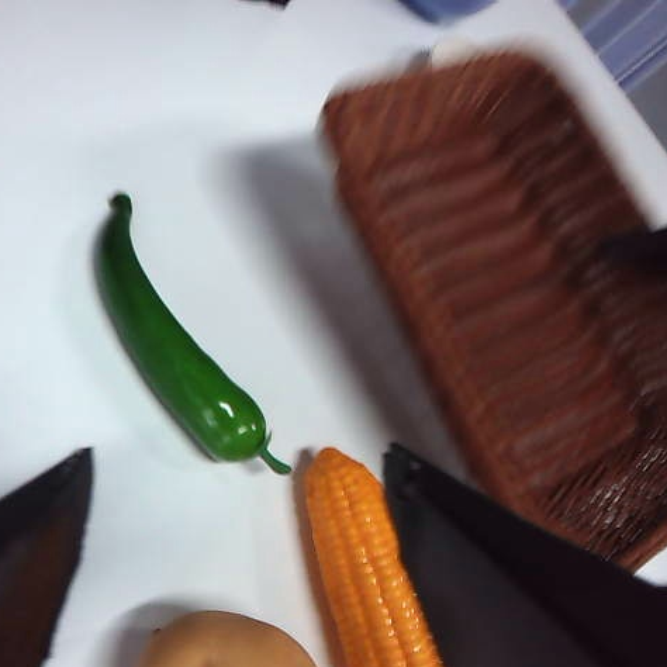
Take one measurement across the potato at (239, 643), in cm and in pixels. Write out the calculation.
Actual size ≈ 5.4 cm
Endpoints: (148, 643), (297, 643)
Size in pixels = 297 − 148 = 149 px
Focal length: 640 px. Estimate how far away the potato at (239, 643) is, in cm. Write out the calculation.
Distance from the camera = focal length × actual size / size in pixels = 640 × 5.4 / 149 = 23.2 cm
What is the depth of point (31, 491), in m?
0.107
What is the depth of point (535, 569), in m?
0.083
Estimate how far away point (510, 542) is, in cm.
9.0
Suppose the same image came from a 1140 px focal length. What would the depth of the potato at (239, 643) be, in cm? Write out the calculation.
Distance from the camera = focal length × actual size / size in pixels = 1140 × 5.4 / 149 = 41.3 cm
